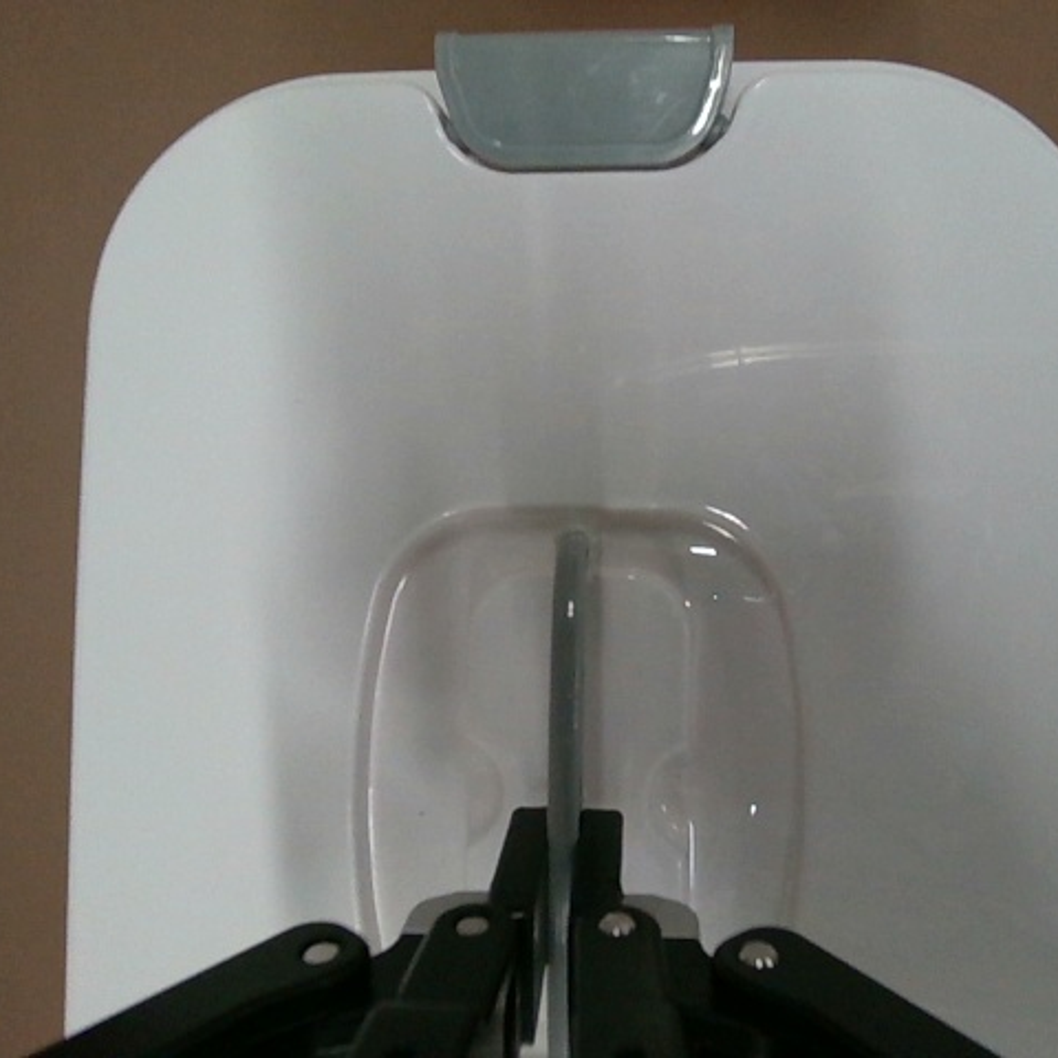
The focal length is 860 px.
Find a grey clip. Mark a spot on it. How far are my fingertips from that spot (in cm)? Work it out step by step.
Where the fingertips would meet: at (563, 861), depth ≈ 16.4 cm
Grey clip: at (538, 100), depth ≈ 17.6 cm
Ahead = object depth - fingertip depth = 17.6 - 16.4 = 1.2 cm
Right of the fingertips ≈ -0.6 cm
Down from the fingertips ≈ -15.3 cm
Straight-line distance = sqrt(ahead^2 + right^2 + down^2) = sqrt(1.2^2 + (-0.6)^2 + (-15.3)^2) = 15.4 cm
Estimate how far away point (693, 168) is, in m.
0.18
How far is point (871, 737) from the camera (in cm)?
19.2
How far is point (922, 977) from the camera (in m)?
0.18
